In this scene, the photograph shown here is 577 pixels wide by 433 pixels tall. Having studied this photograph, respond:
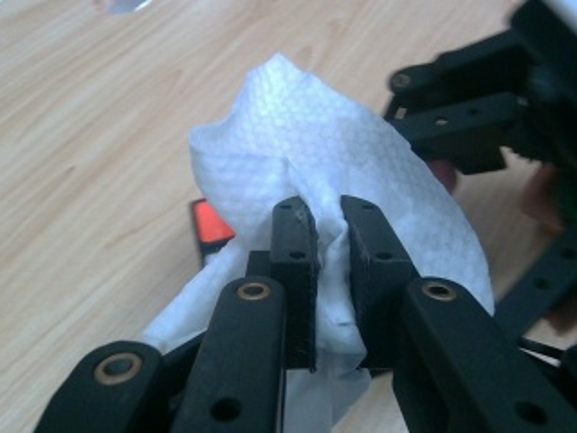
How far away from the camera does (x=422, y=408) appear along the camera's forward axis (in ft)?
0.22

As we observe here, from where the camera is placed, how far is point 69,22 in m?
0.30

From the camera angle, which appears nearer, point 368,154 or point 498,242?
point 368,154

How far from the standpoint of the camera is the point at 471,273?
0.10 metres

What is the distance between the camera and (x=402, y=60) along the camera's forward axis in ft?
0.88

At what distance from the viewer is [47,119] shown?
0.25 m

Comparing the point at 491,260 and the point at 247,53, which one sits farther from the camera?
the point at 247,53

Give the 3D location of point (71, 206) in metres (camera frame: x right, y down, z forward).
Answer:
(-0.123, -0.006, 0.219)

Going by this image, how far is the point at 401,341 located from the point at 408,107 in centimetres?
10.0

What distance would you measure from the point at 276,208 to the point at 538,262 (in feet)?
0.23

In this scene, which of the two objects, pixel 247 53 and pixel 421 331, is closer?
pixel 421 331

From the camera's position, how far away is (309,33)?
11.25 inches

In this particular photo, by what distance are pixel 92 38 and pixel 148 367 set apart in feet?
1.01

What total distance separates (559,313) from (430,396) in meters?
0.07

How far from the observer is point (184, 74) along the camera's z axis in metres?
0.27

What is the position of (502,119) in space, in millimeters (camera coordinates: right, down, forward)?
(65, -29, 119)

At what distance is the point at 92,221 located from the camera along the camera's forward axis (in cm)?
21.4
